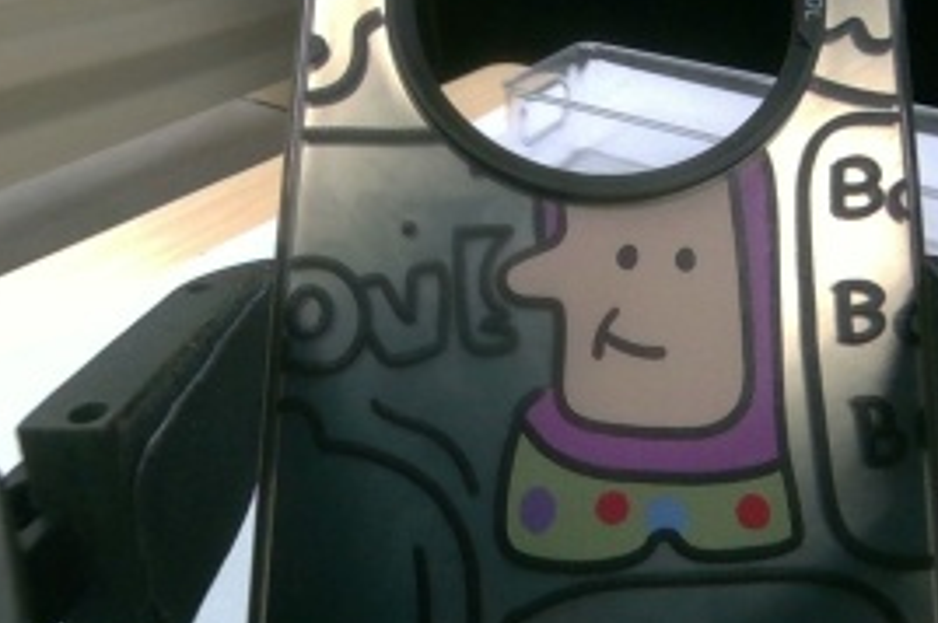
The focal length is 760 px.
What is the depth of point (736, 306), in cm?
8.1
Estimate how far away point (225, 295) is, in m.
0.080
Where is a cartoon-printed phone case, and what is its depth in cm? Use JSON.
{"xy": [603, 467], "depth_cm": 7.8}
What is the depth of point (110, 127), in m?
1.502
